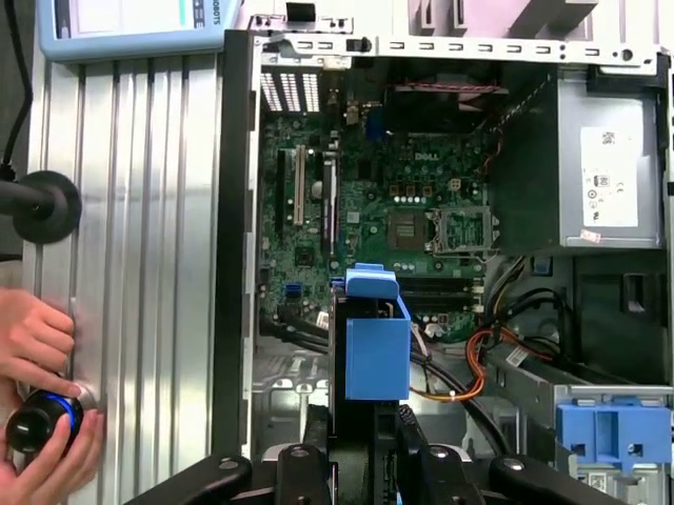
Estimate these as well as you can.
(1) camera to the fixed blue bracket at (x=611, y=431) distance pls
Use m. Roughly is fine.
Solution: The depth is 0.30m.
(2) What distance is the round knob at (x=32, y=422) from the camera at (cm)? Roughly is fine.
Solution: 41cm, roughly.
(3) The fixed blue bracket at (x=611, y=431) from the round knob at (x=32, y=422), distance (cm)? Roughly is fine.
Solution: Approximately 52cm.
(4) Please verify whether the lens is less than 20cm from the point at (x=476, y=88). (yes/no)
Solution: No
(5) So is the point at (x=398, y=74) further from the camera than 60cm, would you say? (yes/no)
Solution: No
